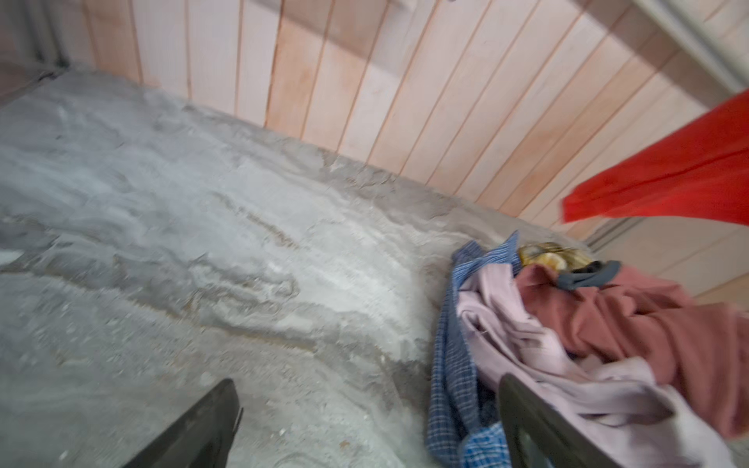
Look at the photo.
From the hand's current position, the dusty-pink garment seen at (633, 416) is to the right.
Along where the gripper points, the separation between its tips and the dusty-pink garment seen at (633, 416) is six centimetres.
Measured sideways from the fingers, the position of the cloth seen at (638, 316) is thirty-one centimetres to the right.
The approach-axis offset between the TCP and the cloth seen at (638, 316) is seventeen centimetres.
